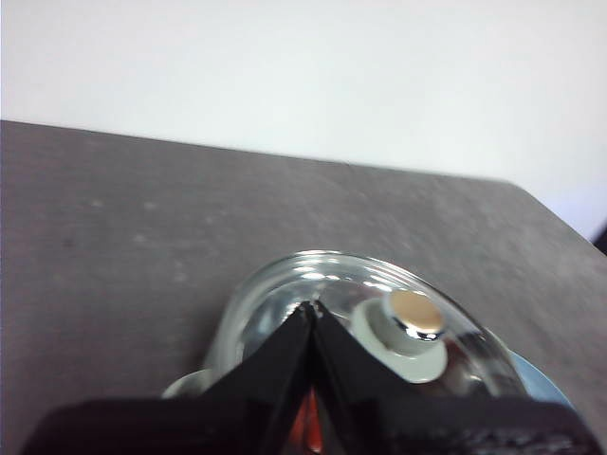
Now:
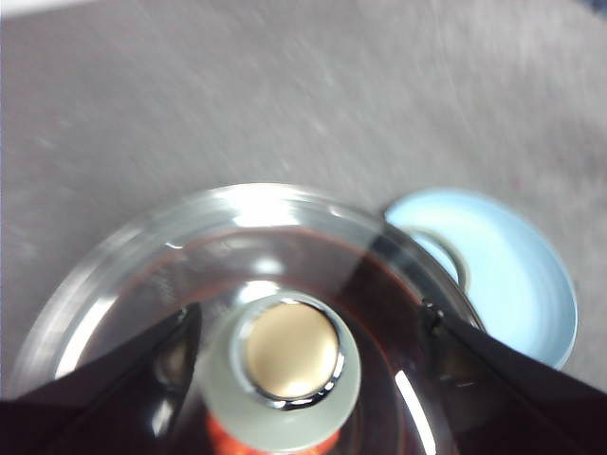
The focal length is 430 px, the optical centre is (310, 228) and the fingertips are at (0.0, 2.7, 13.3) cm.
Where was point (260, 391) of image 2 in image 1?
[401, 323]
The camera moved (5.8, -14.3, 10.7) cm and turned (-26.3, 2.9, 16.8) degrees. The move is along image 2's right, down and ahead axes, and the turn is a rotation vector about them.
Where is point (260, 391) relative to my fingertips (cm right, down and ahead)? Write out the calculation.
Same point in image 1: (401, 323)
Lens distortion: small
With the camera's turn undone = (401, 323) rotated by (26.3, -2.9, -16.8) degrees = (374, 97)
Shift in y = 97 - 391 = -294 px
Pixels from centre = 97 - 228 = -131 px
Depth = (focal length * move down - pixels from centre * move ahead) / shift = (430 * (-14.3) - (-131) * 10.7) / (-294) = (-6149 - (-1401.7)) / (-294) = -4747.3 / (-294) = 16.1 cm
Right of the camera = (x - centre x) * depth / focal length = (260 - 310) * 16.1 / 430 = -1.9 cm
Down from the camera = (y - centre y) * depth / focal length = (391 - 228) * 16.1 / 430 = 6.1 cm
From the fingertips = (right, down, depth) - fingertips = (-1.9, 6.1, 16.1) - (0.0, 2.7, 13.3) = (-1.9, 3.4, 2.8) cm
Between the fingers? no
